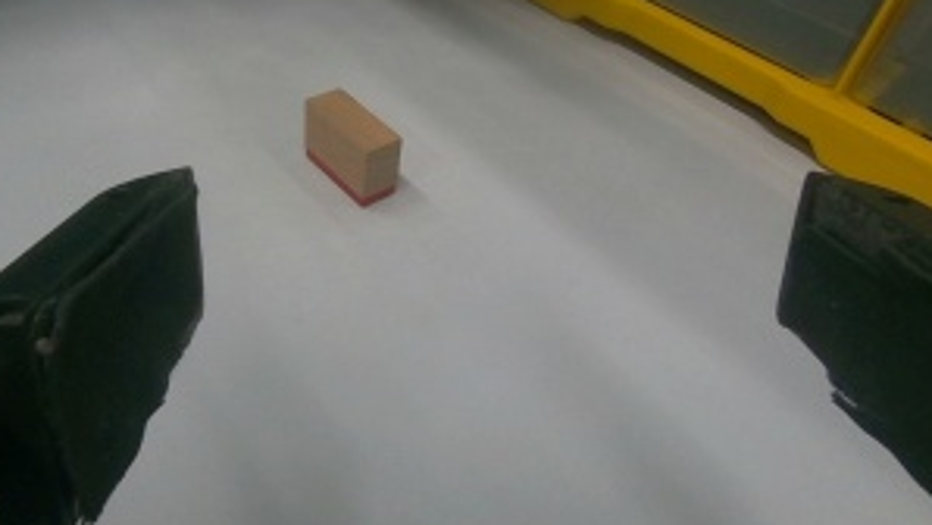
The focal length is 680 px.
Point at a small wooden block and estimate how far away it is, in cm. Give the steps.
Location: (351, 148)
Opposite edges: (306, 103), (395, 185)
Span in the image = sqrt((395 - 306)^2 + (185 - 103)^2) = 121 px
Real span ≈ 4.2 cm
Depth = focal length * real span / span in the image = 680 * 4.2 / 121 = 23.6 cm
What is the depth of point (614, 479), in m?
0.165
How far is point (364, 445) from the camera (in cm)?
16.5
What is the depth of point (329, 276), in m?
0.206
